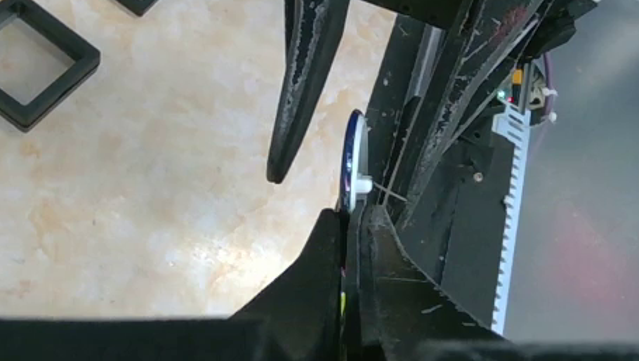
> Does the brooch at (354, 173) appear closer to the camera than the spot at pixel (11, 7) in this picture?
Yes
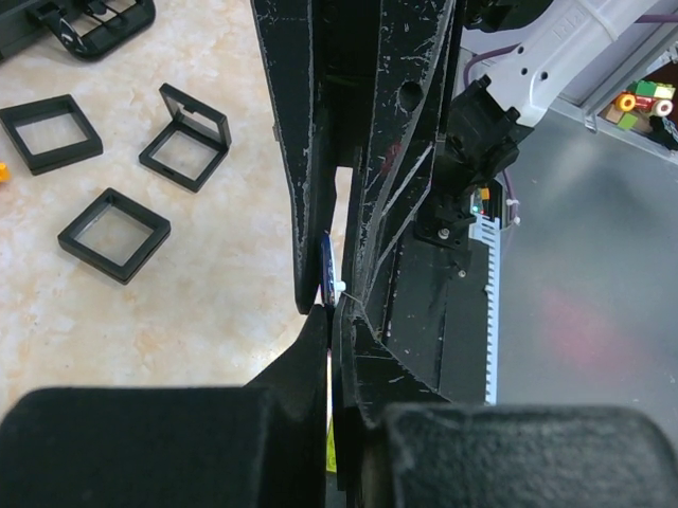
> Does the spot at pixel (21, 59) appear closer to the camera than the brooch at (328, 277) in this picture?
No
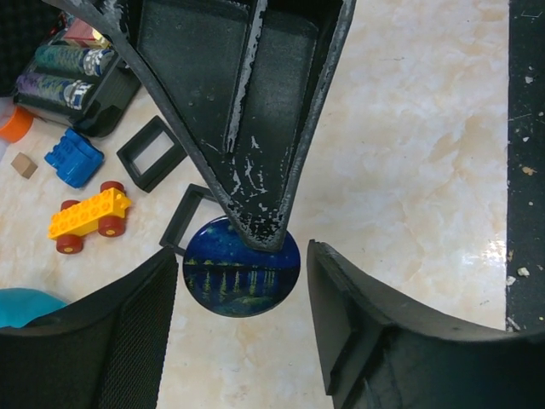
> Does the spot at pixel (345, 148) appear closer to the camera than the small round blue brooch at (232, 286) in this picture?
No
